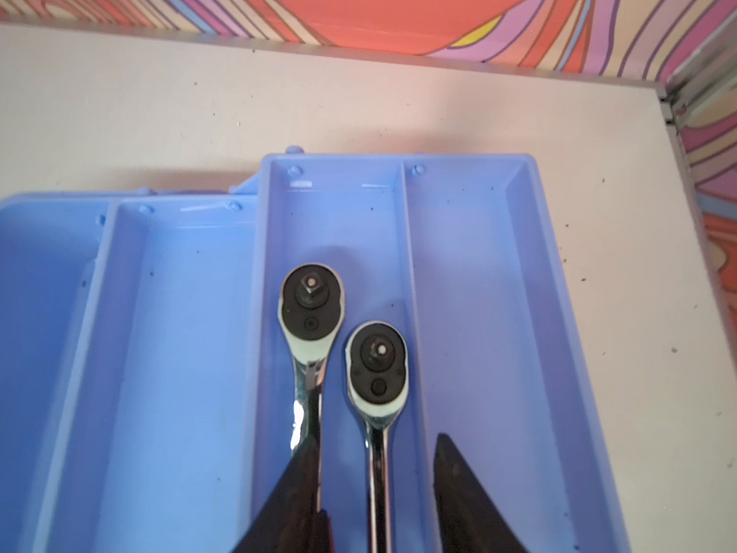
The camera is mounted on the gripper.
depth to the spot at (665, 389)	239 millimetres
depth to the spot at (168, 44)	325 millimetres
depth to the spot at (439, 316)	139 millimetres
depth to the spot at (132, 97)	302 millimetres
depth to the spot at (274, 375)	120 millimetres
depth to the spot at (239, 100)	306 millimetres
